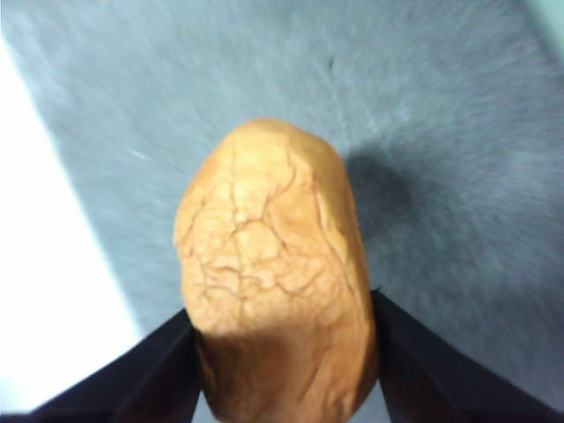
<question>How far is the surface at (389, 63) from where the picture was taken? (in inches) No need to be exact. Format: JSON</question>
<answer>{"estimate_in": 7}</answer>
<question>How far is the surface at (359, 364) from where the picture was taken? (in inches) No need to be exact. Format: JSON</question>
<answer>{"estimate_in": 4}</answer>
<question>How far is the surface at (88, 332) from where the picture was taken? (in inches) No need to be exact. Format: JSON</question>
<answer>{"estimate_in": 8}</answer>
